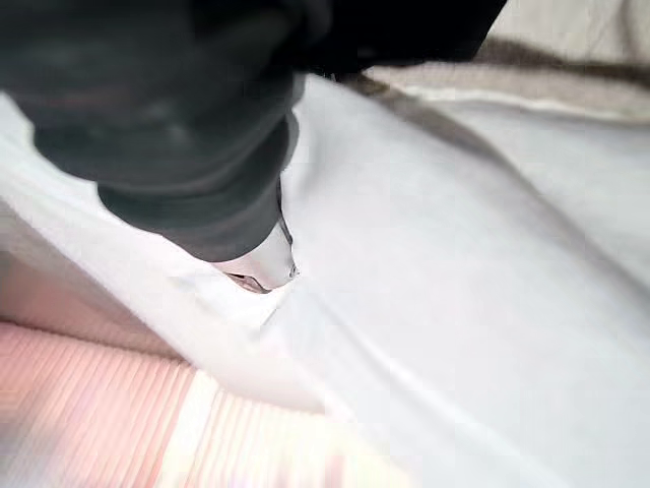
What's the range from the camera to point (53,131)?
7.5 centimetres
what is distance between point (242,96) and point (214,59)
1.1 centimetres
What is the direct line distance between point (234,39) and point (216,60)?
0.6 centimetres
Find the depth of point (93,145).
7.8 centimetres
How much distance separates the camera from point (182,82)?
6.8 centimetres
Compute the depth of point (214,59) in camera coordinates.
6.9 centimetres
distance from camera to point (234,39)?
6.9 centimetres
In this picture, how far from the camera is point (216,60)?
7.0 centimetres
